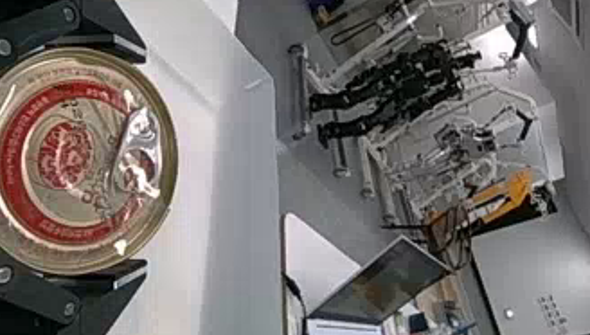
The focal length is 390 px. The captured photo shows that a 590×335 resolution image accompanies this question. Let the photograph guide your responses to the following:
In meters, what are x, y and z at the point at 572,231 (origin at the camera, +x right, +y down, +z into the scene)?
(5.283, 1.218, 7.134)

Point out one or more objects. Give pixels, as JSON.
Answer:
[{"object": "can", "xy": [63, 155]}]

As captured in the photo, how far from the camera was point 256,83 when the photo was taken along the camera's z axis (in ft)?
1.555

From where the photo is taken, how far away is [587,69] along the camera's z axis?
14.921 ft

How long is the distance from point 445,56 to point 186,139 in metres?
2.718

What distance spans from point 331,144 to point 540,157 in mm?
3636

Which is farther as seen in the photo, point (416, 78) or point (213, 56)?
point (416, 78)

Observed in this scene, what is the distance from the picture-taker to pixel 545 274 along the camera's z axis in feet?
23.253

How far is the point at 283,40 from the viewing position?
11.619 ft

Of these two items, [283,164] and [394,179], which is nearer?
[283,164]

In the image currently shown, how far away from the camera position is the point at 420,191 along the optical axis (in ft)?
16.788

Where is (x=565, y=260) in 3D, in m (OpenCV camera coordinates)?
(5.039, 1.729, 7.003)

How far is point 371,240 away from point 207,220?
3222 millimetres

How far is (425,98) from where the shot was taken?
3106 millimetres

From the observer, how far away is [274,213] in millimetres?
370

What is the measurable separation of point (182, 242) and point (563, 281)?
8449 mm

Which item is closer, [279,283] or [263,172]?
[279,283]

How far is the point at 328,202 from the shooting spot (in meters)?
2.975
